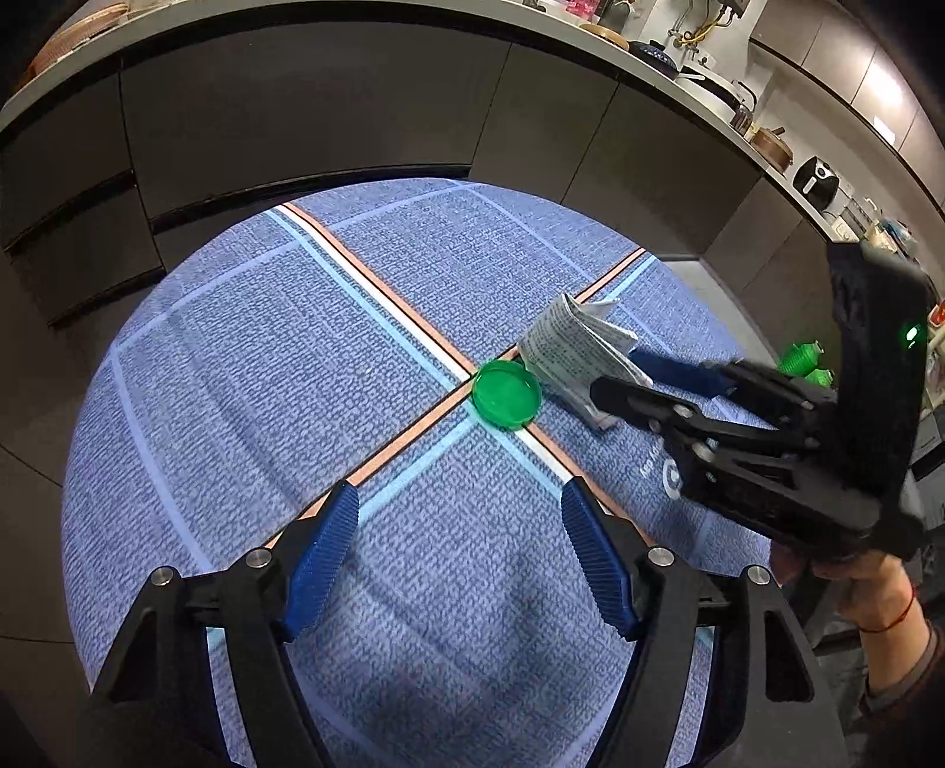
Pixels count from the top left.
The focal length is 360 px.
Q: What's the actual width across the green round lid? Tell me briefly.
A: Something like 0.040 meters.
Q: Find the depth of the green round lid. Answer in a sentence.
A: Its depth is about 0.197 meters.
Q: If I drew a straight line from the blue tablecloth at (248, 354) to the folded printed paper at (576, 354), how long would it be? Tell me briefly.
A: Around 0.174 meters, point to point.
